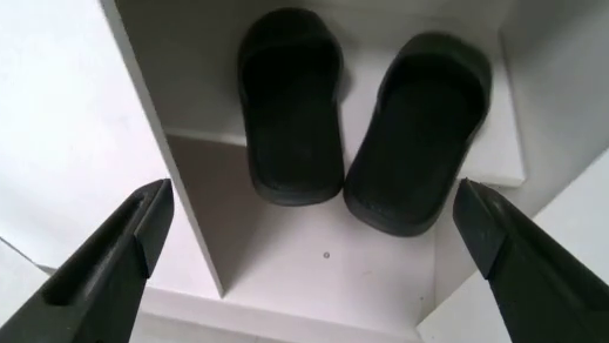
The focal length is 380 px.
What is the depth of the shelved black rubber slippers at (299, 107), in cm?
29.6
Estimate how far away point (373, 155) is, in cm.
27.3
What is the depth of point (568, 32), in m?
0.26
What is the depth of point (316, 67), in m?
0.31
